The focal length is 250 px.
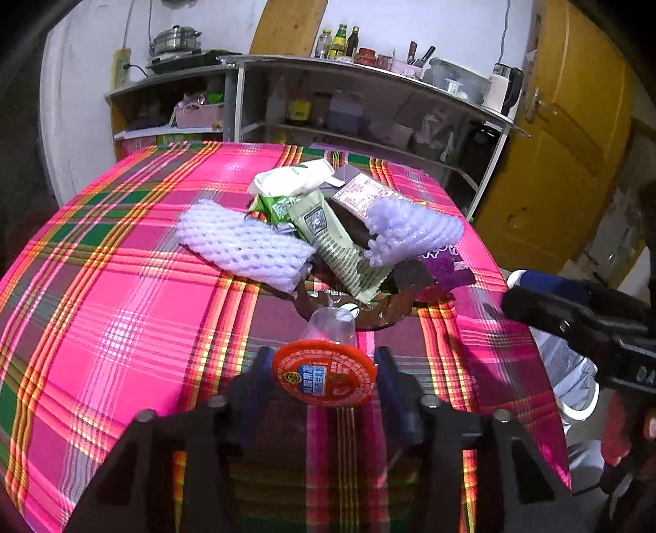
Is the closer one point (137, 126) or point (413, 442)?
point (413, 442)

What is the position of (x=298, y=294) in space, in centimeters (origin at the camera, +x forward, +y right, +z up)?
(15.5, -1.7, -0.4)

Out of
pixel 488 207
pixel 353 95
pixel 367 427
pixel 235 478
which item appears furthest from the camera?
pixel 488 207

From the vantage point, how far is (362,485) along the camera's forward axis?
0.092 m

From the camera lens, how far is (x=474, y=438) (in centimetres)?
6.1

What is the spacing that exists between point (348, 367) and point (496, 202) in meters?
1.248

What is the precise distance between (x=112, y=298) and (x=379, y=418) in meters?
0.193

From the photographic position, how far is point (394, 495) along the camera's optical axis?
0.289 feet

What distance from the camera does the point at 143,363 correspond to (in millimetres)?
112

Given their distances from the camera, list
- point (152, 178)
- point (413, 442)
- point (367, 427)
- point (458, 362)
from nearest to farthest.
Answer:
point (413, 442)
point (367, 427)
point (458, 362)
point (152, 178)

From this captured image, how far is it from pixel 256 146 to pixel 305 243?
31.7cm

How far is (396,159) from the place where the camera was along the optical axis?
3.521 feet

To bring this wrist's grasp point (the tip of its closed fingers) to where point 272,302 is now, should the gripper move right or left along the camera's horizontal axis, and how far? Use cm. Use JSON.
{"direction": "left", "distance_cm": 3.4}

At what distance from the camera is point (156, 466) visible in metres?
0.045

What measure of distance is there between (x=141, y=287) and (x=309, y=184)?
17.5 centimetres

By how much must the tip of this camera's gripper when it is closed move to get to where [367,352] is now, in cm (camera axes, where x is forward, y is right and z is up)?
(1.6, 2.5, -0.4)

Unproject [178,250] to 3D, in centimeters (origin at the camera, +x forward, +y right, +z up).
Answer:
(17.8, -11.8, 3.0)

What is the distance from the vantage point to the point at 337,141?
106.8 cm

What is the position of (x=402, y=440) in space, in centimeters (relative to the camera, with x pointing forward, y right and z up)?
(6.7, 2.4, -4.9)

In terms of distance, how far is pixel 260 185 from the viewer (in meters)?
0.206

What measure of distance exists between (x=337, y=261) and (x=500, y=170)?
1168 millimetres

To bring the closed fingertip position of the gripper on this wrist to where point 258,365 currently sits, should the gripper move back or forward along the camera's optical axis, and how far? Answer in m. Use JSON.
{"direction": "back", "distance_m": 0.030}

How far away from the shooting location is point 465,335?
0.540 ft

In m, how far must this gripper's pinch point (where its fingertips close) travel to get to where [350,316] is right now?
0.024

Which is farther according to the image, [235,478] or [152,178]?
[152,178]

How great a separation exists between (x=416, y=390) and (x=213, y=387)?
9.8cm

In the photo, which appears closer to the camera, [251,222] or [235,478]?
[235,478]
